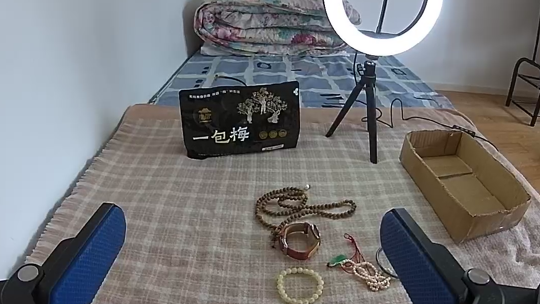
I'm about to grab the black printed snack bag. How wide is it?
5.4 in.
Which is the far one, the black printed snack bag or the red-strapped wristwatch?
The black printed snack bag.
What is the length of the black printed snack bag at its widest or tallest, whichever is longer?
9.2 in.
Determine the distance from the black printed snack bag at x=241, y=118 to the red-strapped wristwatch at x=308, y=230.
10.5 in.
